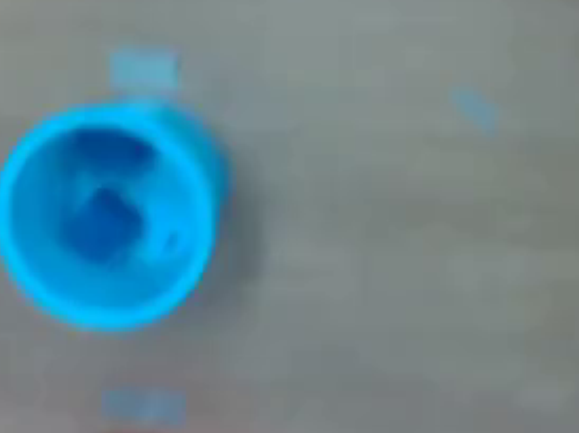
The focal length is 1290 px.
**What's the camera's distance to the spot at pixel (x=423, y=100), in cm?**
61.0 cm.

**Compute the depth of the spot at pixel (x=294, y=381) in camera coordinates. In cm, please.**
66.5 cm.

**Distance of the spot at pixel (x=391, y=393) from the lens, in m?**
0.660 m.

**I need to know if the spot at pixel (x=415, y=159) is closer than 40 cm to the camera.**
No.

